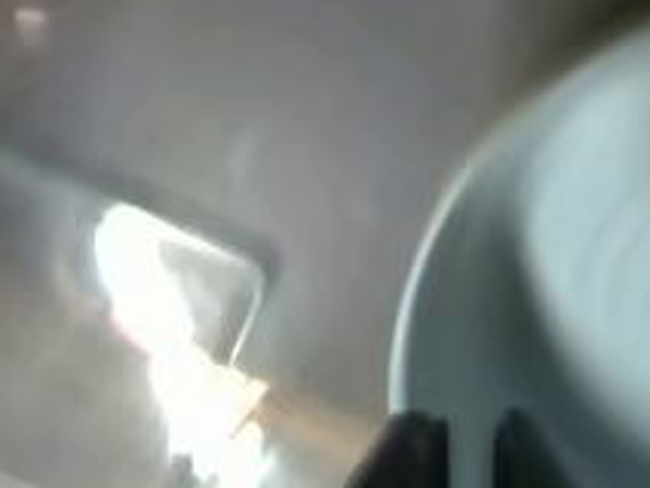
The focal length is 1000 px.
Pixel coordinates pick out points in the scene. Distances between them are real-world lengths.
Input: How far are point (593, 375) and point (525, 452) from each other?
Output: 11.8 centimetres
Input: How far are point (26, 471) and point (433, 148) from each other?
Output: 12.0 centimetres
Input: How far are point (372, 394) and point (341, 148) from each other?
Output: 5.4 centimetres
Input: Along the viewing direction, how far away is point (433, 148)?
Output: 20.2 centimetres
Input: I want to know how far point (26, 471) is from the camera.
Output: 24.3 centimetres
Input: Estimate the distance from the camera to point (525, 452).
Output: 8.2 centimetres
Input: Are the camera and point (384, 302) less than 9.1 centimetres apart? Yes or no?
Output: No
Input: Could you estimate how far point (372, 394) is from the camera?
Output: 22.1 centimetres
